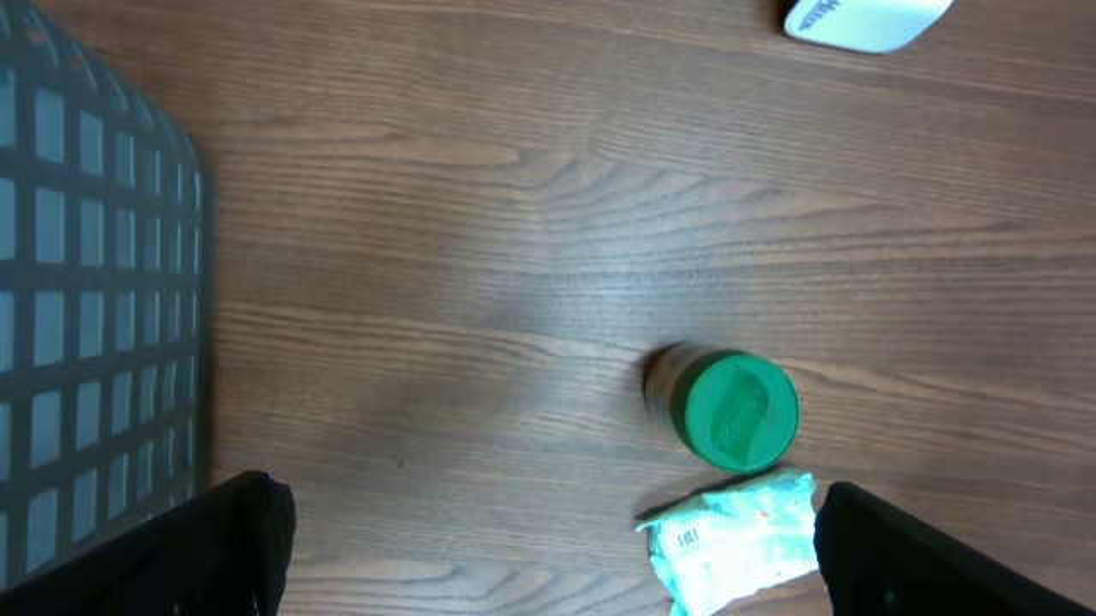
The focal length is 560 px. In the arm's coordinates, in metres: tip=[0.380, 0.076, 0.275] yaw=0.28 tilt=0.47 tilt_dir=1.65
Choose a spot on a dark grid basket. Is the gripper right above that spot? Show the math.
Dark grid basket: at (105, 178)
Going straight down, the gripper lands at: (508, 360)
Gap right in the image ≈ -0.169 m
Gap up in the image ≈ 0.086 m
Image right, in the arm's axes = (cos(yaw), sin(yaw)) = (cos(0.28), sin(0.28)) = (0.961, 0.276)
Image up, in the arm's axes = (-sin(yaw), cos(yaw)) = (-0.276, 0.961)
Move = gap right * image right + gap up * image up = -0.169 * (0.961, 0.276) + 0.086 * (-0.276, 0.961) = (-0.186, 0.036) m
Target = tip + move = (0.380, 0.076) + (-0.186, 0.036) = (0.194, 0.112) m
Length of the move = sqrt((-0.186)^2 + 0.036^2) = 0.189 m
Lined up (within 0.02 m)? 0.189 >= 0.02, so no
